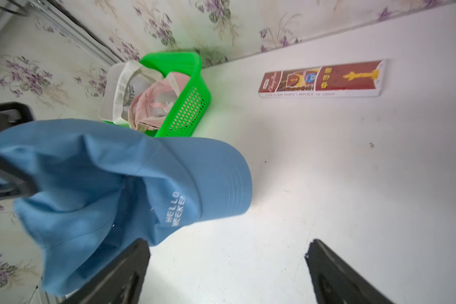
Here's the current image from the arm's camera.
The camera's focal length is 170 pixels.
Am I, at my fingertips, closer than 77 centimetres to the green basket at [189, 110]? Return a boolean.
Answer: True
How much more must the gripper move forward for its fingers to be level with the red box at [321, 78]?
Answer: 24.6 centimetres
quick check: the red box at [321, 78] left or right of the tool tip
Answer: Right
